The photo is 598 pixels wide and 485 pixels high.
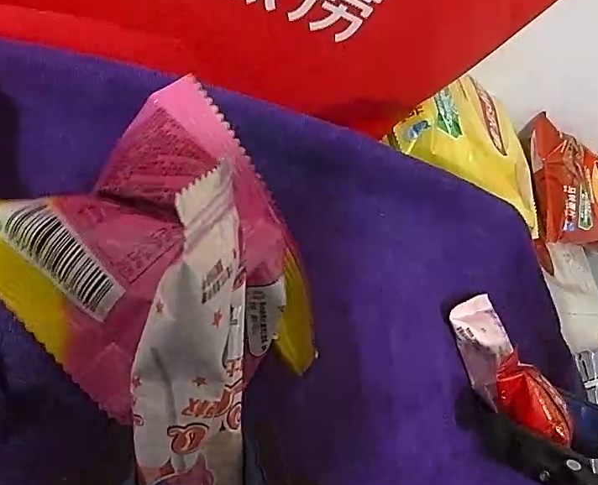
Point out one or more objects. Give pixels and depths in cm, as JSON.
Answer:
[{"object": "pink-yellow packet", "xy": [116, 266], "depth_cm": 11.0}, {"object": "purple cloth", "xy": [369, 315], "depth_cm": 22.9}, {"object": "white-and-pink snack packet", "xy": [201, 399], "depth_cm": 9.9}]

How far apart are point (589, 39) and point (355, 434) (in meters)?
0.390

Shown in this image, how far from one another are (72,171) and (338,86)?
0.375ft

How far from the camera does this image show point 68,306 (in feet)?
0.362

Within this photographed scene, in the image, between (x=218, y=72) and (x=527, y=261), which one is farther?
(x=527, y=261)

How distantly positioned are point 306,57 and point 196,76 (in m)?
0.044

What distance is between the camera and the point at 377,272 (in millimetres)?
246

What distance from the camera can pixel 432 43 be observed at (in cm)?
20.2

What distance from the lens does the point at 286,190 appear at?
0.752 feet

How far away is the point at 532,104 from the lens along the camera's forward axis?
44.8 cm

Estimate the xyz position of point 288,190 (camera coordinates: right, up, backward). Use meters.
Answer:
(-0.004, 0.023, -0.230)

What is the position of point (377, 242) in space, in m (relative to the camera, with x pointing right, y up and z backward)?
(0.039, 0.000, -0.255)

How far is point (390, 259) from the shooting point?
0.840ft

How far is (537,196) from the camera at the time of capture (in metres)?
0.460

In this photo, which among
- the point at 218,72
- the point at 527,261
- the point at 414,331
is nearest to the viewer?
the point at 218,72

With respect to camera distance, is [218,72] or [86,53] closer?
[86,53]

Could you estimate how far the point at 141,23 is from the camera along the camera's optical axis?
166 mm

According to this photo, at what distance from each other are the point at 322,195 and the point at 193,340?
0.502ft
